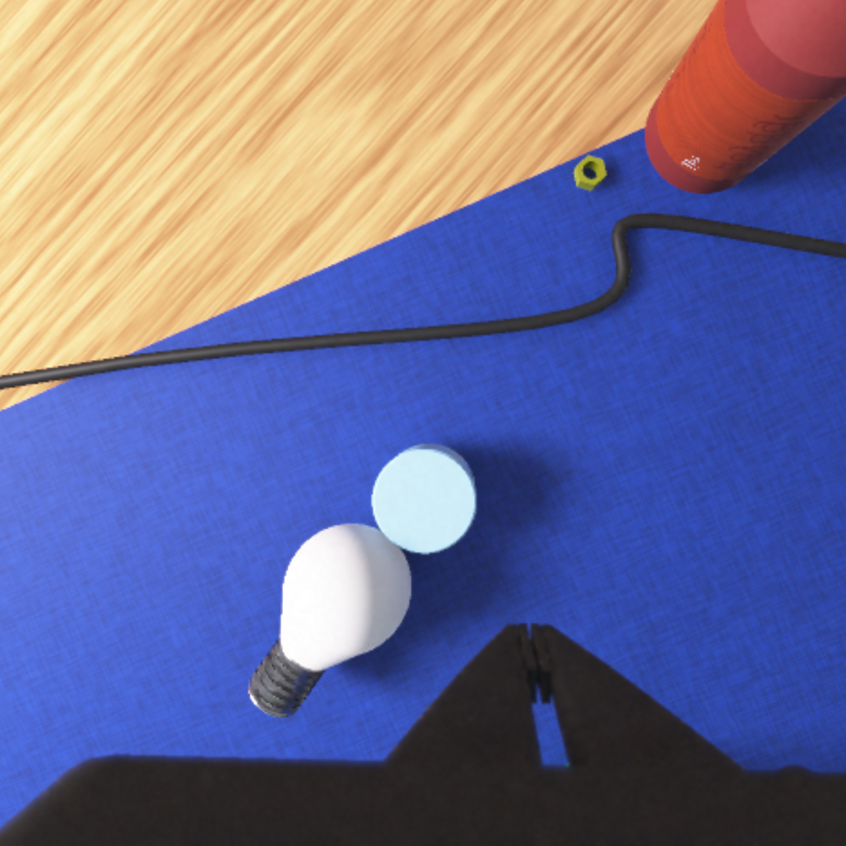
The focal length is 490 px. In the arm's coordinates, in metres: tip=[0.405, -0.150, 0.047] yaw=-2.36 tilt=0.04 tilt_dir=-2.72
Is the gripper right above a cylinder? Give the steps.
Cylinder: at (424, 499)
Going straight down, the gripper lands at: (491, 508)
Error right in the picture ≈ -0.030 m
Error up in the picture ≈ 0.010 m
Picture right, in the arm's axes = (cos(yaw), sin(yaw)) = (cos(-2.36), sin(-2.36)) = (-0.710, -0.704)
Picture up, in the arm's axes = (-sin(yaw), cos(yaw)) = (0.704, -0.710)
Move = error right × picture right + error up × picture up = -0.030 × (-0.710, -0.704) + 0.010 × (0.704, -0.710) = (0.028, 0.014) m
Goal = tip + move = (0.405, -0.150) + (0.028, 0.014) = (0.433, -0.136) m
Distance to move = √(0.028² + 0.014²) = 0.031 m
Lined up (within 0.02 m)? 0.031 ≥ 0.02, so no
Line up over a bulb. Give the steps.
Bulb: at (332, 611)
Going straight down, the gripper lands at: (491, 508)
Error right in the picture ≈ -0.064 m
Error up in the picture ≈ -0.028 m
Picture right, in the arm's axes = (cos(yaw), sin(yaw)) = (cos(-2.36), sin(-2.36)) = (-0.710, -0.704)
Picture up, in the arm's axes = (-sin(yaw), cos(yaw)) = (0.704, -0.710)
Move = error right × picture right + error up × picture up = -0.064 × (-0.710, -0.704) + (-0.028) × (0.704, -0.710) = (0.026, 0.065) m
Goal = tip + move = (0.405, -0.150) + (0.026, 0.065) = (0.431, -0.085) m
Distance to move = √(0.026² + 0.065²) = 0.070 m
Already lined up (within 0.02 m)? 0.070 ≥ 0.02, so no
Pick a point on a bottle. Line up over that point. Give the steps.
Bottle: at (774, 69)
Going straight down, the gripper lands at: (491, 508)
Error right in the picture ≈ 0.087 m
Error up in the picture ≈ 0.159 m
Picture right, in the arm's axes = (cos(yaw), sin(yaw)) = (cos(-2.36), sin(-2.36)) = (-0.710, -0.704)
Picture up, in the arm's axes = (-sin(yaw), cos(yaw)) = (0.704, -0.710)
Move = error right × picture right + error up × picture up = 0.087 × (-0.710, -0.704) + 0.159 × (0.704, -0.710) = (0.050, -0.174) m
Goal = tip + move = (0.405, -0.150) + (0.050, -0.174) = (0.455, -0.324) m
Distance to move = √(0.050² + (-0.174)²) = 0.181 m
Already lined up (within 0.02 m)? 0.181 ≥ 0.02, so no
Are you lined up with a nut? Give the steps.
Nut: at (595, 167)
Going straight down, the gripper lands at: (491, 508)
Error right in the picture ≈ 0.050 m
Error up in the picture ≈ 0.166 m
Picture right, in the arm's axes = (cos(yaw), sin(yaw)) = (cos(-2.36), sin(-2.36)) = (-0.710, -0.704)
Picture up, in the arm's axes = (-sin(yaw), cos(yaw)) = (0.704, -0.710)
Move = error right × picture right + error up × picture up = 0.050 × (-0.710, -0.704) + 0.166 × (0.704, -0.710) = (0.081, -0.153) m
Goal = tip + move = (0.405, -0.150) + (0.081, -0.153) = (0.486, -0.303) m
Distance to move = √(0.081² + (-0.153)²) = 0.173 m
Lined up (within 0.02 m)? 0.173 ≥ 0.02, so no
